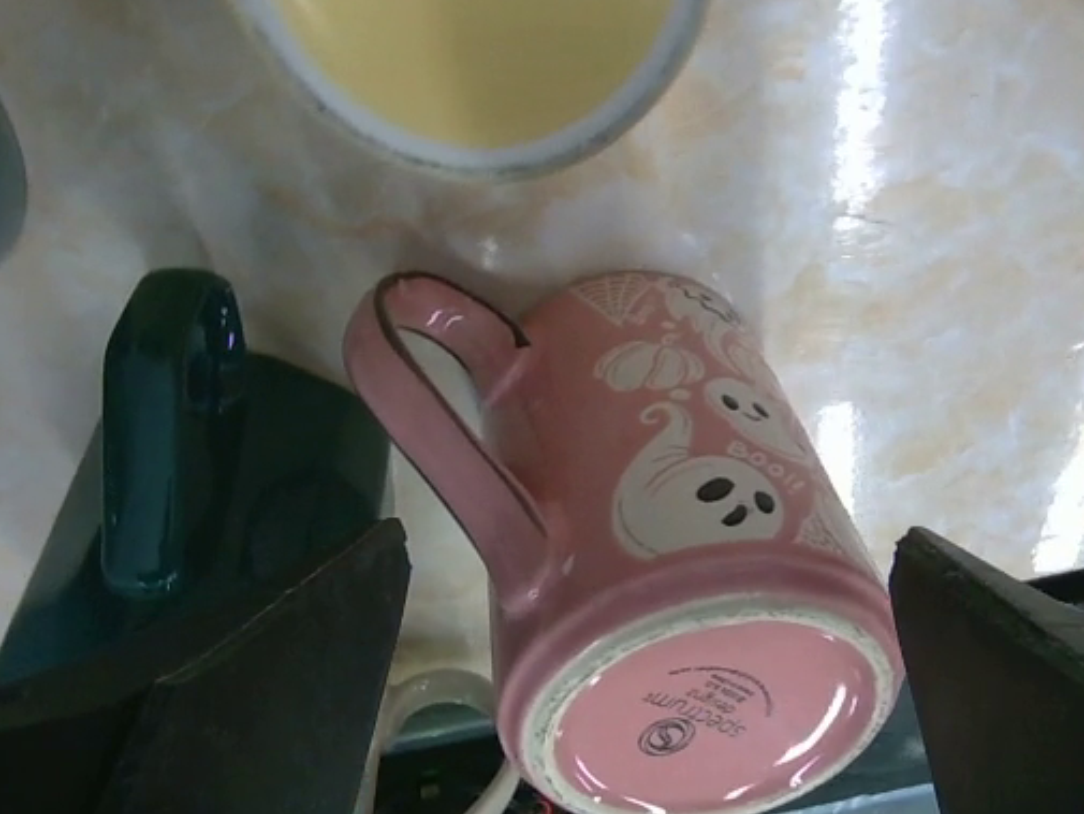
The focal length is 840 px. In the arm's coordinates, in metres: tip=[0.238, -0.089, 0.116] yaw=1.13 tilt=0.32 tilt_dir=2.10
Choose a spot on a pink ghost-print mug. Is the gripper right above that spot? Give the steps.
Pink ghost-print mug: at (696, 653)
Spot straight below the gripper: (638, 531)
Gap right in the picture: about 0.009 m
Gap up in the picture: about -0.019 m
Picture right, in the arm's axes = (cos(yaw), sin(yaw)) = (cos(1.13), sin(1.13)) = (0.427, 0.904)
Picture up, in the arm's axes = (-sin(yaw), cos(yaw)) = (-0.904, 0.427)
Move = gap right * picture right + gap up * picture up = 0.009 * (0.427, 0.904) + (-0.019) * (-0.904, 0.427) = (0.021, 0.000) m
Target = tip + move = (0.238, -0.089) + (0.021, 0.000) = (0.259, -0.089) m
Length of the move = sqrt(0.021^2 + 0.000^2) = 0.021 m
Lined up (within 0.02 m)? 0.021 >= 0.02, so no
